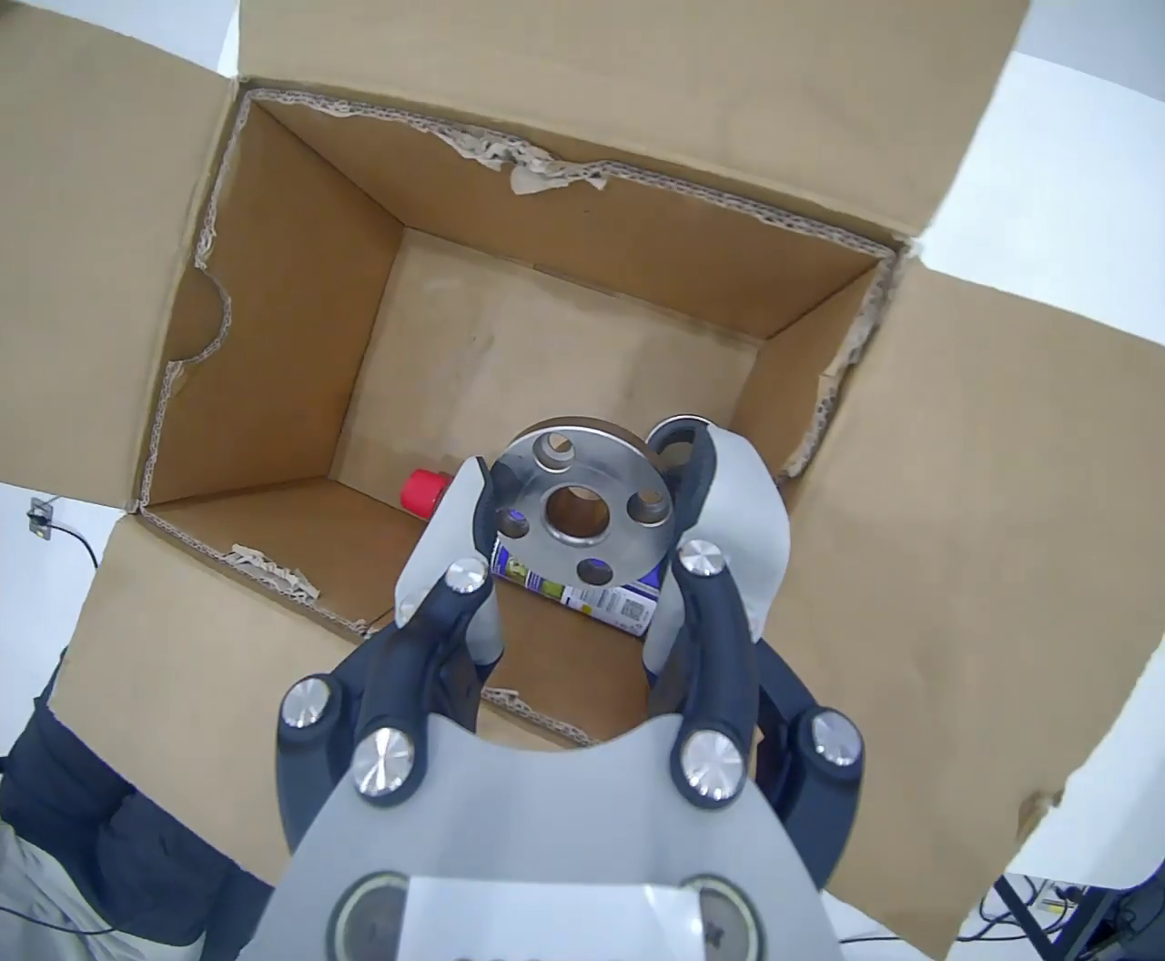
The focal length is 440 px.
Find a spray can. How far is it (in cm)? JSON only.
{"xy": [601, 601], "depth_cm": 27.7}
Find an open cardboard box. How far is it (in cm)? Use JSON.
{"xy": [582, 227], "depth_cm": 22.4}
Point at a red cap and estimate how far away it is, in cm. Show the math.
Location: (420, 492)
Edge pixels: (410, 512), (432, 473)
Size in pixels = √((432 − 410)² + (512 − 473)²) = 45 px
Real size ≈ 3.2 cm
Distance from the camera = focal length × real size ÷ size in pixels = 440 × 3.2 ÷ 45 = 31.3 cm
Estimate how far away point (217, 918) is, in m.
0.55
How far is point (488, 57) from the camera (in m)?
0.15
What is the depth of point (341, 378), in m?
0.34
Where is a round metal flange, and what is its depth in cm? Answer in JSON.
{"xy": [603, 462], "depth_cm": 14.0}
